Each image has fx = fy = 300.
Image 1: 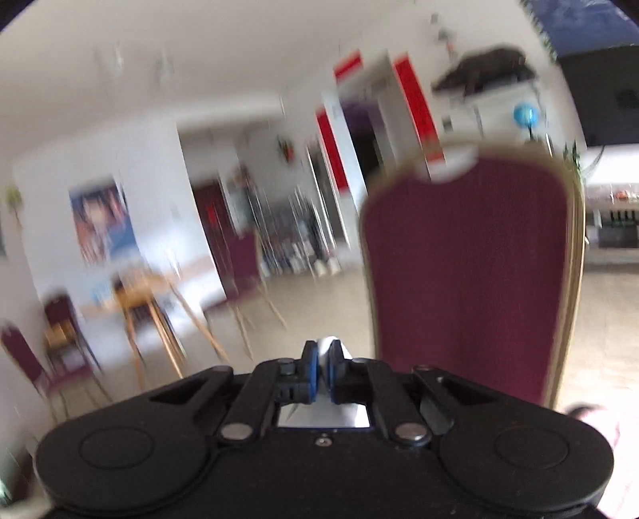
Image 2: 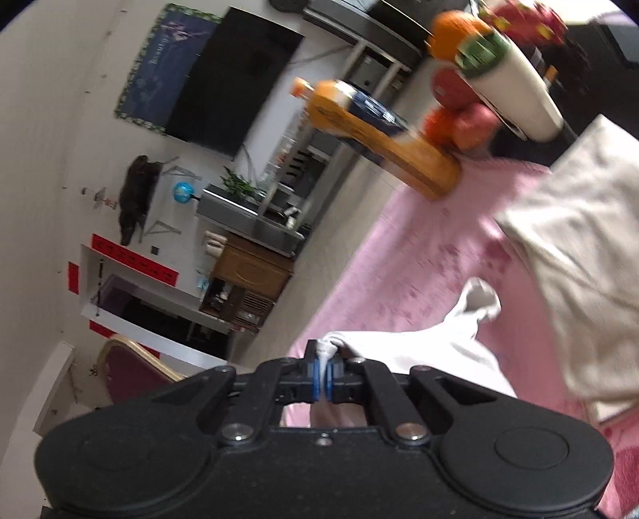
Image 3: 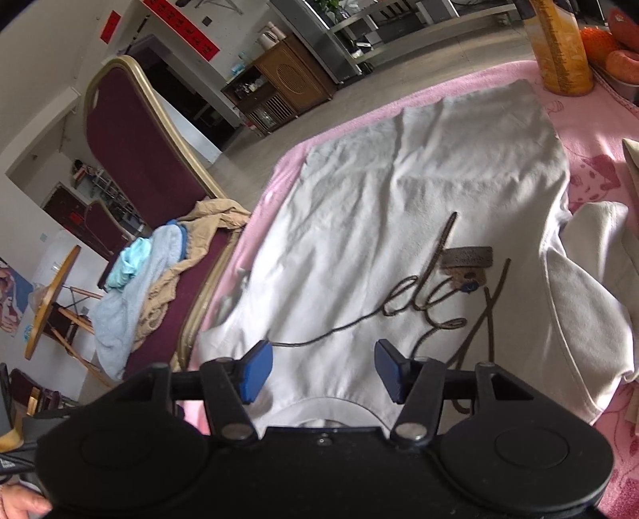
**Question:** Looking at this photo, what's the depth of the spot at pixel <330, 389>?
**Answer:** 0.8 feet.

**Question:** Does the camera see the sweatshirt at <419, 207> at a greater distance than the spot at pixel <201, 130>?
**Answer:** No.

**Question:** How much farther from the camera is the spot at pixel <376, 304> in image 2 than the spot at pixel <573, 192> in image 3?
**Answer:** 1.0 feet.

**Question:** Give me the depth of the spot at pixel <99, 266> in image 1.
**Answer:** 8.4 feet.

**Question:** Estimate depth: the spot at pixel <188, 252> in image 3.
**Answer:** 1.7 feet.

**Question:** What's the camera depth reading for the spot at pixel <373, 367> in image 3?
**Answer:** 0.8 feet.

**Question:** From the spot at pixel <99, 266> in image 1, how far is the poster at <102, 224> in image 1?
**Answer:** 1.6 feet.

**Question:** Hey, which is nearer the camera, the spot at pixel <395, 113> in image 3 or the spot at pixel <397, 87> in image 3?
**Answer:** The spot at pixel <395, 113> in image 3.

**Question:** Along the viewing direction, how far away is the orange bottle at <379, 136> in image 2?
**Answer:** 1.3 feet.

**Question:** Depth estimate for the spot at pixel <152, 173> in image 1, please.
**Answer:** 9.5 feet.

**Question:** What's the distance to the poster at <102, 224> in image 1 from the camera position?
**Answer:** 8.4 feet.

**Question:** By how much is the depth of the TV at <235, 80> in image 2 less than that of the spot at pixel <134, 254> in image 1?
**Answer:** 3.1 feet.

